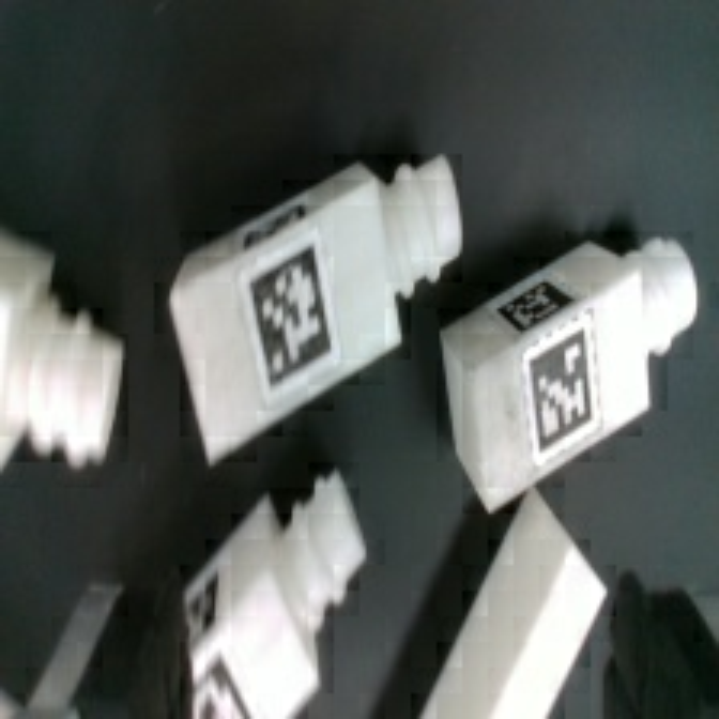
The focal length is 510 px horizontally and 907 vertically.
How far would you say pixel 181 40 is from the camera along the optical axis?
0.162 meters

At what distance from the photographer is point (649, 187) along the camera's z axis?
20.1cm

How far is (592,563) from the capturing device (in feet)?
0.733

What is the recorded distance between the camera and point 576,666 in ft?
0.757

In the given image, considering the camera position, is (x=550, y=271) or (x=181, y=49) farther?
(x=550, y=271)

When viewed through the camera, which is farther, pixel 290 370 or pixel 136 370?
pixel 136 370

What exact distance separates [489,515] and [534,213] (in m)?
0.071

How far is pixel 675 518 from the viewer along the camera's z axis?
0.229m

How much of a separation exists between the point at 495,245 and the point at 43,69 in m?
0.155

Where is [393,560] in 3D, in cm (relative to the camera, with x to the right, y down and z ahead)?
(1.2, 4.7, 20.4)

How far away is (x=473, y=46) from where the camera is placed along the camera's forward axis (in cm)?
17.9

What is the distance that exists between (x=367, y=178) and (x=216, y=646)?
0.096 meters

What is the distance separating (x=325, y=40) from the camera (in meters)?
0.170

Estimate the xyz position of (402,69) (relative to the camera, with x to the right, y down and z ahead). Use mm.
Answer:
(13, -56, 176)

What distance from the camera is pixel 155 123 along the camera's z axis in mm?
164

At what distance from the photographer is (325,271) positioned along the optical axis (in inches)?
5.91

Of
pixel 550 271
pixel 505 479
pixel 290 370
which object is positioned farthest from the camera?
pixel 550 271

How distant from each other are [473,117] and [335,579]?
0.104 metres

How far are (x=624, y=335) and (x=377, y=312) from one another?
0.284 ft

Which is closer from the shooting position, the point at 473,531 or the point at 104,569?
the point at 104,569

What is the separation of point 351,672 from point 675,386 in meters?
0.154

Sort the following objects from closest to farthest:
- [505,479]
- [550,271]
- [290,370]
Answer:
1. [290,370]
2. [505,479]
3. [550,271]

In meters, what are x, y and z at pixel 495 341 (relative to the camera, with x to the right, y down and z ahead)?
(0.045, -0.002, 0.173)
